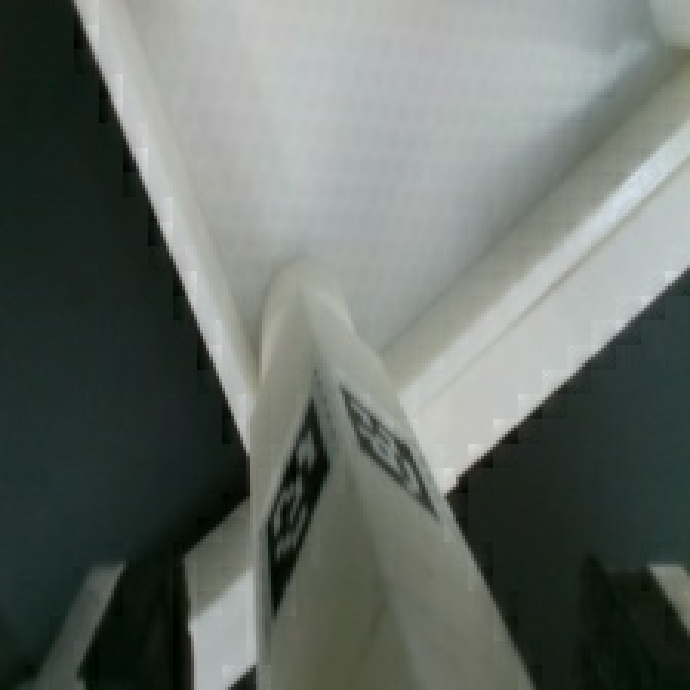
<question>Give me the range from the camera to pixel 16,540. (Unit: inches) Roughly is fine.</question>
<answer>7 inches.</answer>
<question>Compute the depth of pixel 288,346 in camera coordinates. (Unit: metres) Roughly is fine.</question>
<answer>Roughly 0.12 metres.</answer>
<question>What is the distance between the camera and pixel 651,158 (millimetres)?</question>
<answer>Somewhere near 173 millimetres.</answer>
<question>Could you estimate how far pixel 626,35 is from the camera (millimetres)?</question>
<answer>About 185 millimetres from the camera.</answer>
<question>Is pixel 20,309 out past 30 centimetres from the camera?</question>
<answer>No.</answer>
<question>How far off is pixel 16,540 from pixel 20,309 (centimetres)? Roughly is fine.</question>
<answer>5 centimetres or so.</answer>
